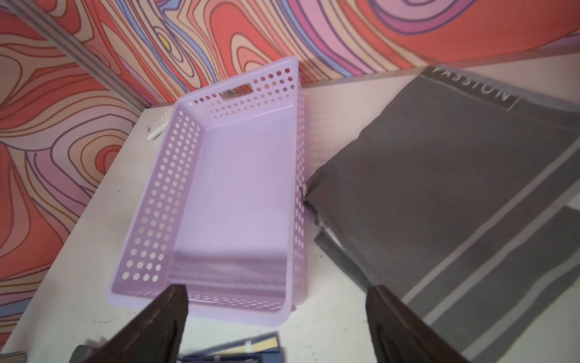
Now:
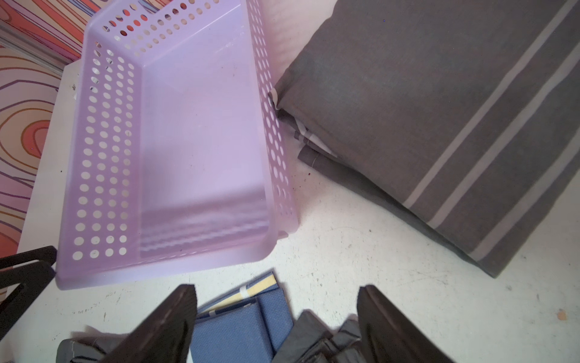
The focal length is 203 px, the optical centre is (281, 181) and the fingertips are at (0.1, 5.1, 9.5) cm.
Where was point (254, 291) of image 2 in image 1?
[257, 348]
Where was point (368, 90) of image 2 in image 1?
[377, 206]
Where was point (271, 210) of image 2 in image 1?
[289, 287]
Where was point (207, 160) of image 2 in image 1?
[240, 219]
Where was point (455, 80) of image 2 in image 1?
[443, 217]
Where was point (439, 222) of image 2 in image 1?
[430, 322]
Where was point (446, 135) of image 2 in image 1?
[433, 259]
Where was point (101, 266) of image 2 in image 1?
[137, 288]
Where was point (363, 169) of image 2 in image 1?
[363, 268]
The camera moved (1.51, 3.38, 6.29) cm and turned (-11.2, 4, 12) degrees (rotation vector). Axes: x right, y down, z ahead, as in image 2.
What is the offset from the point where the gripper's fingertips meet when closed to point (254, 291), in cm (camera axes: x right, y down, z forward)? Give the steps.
Same point in image 1: (257, 348)
Lens distortion: small, but non-square pixels can throw off triangulation
Depth by eye ≈ 20.9 cm
Right of the camera ≈ -2.8 cm
Down from the camera ≈ 10.5 cm
From the fingertips = (right, down, depth) − fingertips = (-2.8, 10.5, 20.9) − (0.1, 5.1, 9.5) = (-2.9, 5.4, 11.4) cm
Is that point where the fingertips would close? no
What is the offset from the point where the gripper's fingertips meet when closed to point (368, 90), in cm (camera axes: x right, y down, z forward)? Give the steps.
Same point in image 1: (377, 206)
Lens distortion: small, but non-square pixels can throw off triangulation
Depth by eye ≈ 18.5 cm
Right of the camera ≈ 7.9 cm
Down from the camera ≈ -7.7 cm
From the fingertips = (right, down, depth) − fingertips = (7.9, -7.7, 18.5) − (0.1, 5.1, 9.5) = (7.8, -12.8, 9.0) cm
Is that point where the fingertips would close? no
